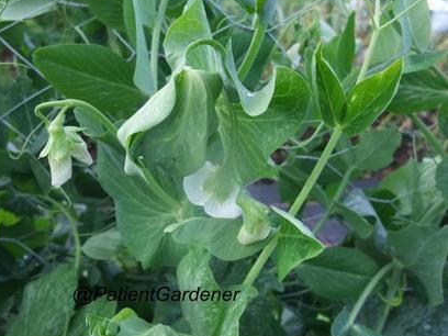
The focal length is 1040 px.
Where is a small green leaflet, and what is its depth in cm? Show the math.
Position in the image: (293, 244)
Opposite edges: (281, 280), (294, 217)
Size in pixels = sqrt((294 - 281)^2 + (280 - 217)^2) = 64 px
Actual size: about 2.3 cm
Distance from the camera = focal length * actual size / size in pixels = 1040 * 2.3 / 64 = 37.4 cm
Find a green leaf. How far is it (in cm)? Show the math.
Position in the image: (142, 212)
Opposite edges: (100, 145), (175, 264)
Size in pixels = sqrt((175 - 100)^2 + (264 - 145)^2) = 141 px
Actual size: about 6.2 cm
Distance from the camera = focal length * actual size / size in pixels = 1040 * 6.2 / 141 = 45.7 cm
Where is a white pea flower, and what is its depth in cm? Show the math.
Position in the image: (64, 150)
Opposite edges: (62, 185), (63, 114)
Size in pixels = sqrt((63 - 62)^2 + (185 - 114)^2) = 71 px
Actual size: about 2.5 cm
Distance from the camera = focal length * actual size / size in pixels = 1040 * 2.5 / 71 = 36.6 cm
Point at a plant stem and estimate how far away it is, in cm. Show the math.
Position in the image: (294, 205)
Opposite edges: (247, 284), (340, 130)
Size in pixels = sqrt((340 - 247)^2 + (284 - 130)^2) = 180 px
Actual size: about 6.8 cm
Distance from the camera = focal length * actual size / size in pixels = 1040 * 6.8 / 180 = 39.3 cm
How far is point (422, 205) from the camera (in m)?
0.537
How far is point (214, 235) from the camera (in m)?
0.398
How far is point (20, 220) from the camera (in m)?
0.599
